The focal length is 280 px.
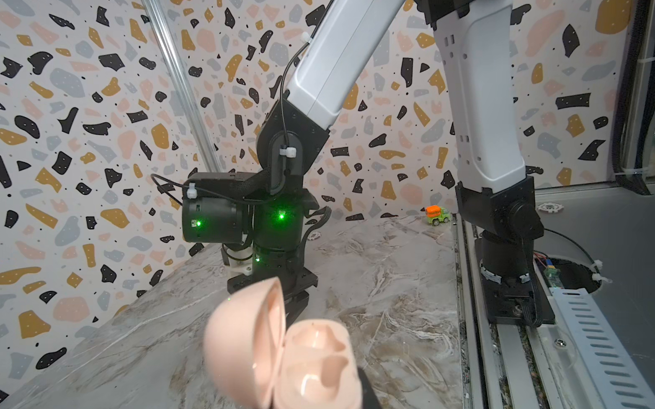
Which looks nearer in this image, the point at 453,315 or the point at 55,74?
the point at 453,315

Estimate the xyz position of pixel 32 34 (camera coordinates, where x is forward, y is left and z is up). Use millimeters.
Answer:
(565, 587, 315)

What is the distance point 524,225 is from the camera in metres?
0.365

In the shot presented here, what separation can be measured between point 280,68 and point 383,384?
0.741 metres

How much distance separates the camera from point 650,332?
0.306 m

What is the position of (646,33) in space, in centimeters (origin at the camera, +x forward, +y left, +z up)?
(51.9, -52.7, 26.3)

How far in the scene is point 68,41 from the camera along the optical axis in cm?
62.2

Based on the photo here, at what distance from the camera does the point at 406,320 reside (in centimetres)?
39.9

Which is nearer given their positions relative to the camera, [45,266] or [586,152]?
[45,266]

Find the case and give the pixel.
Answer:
(315, 397)

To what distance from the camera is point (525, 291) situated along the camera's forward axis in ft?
1.246

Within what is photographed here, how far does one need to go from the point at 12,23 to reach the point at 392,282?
0.844 m

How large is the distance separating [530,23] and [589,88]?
16.5 cm

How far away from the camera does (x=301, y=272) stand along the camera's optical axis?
37.3 cm

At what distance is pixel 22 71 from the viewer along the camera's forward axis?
0.544 m

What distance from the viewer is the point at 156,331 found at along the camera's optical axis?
514 mm

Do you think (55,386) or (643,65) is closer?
(55,386)

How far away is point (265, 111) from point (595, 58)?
2.408 feet
